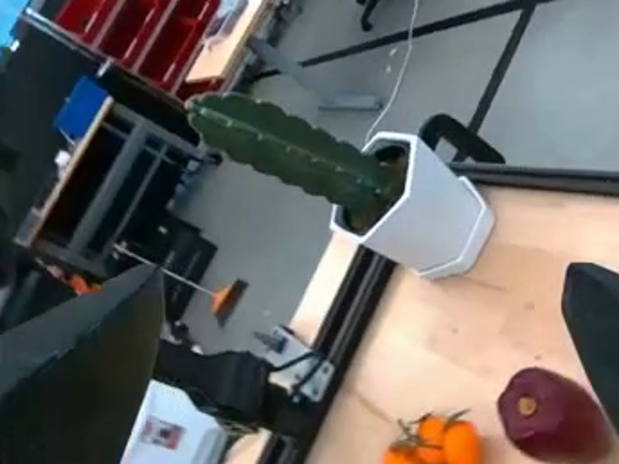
if the fingers only open to 13 cm, is the glossy dark red apple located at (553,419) narrow enough for them?
yes
Centring the glossy dark red apple horizontally in the frame: does it need to travel right or left?
left
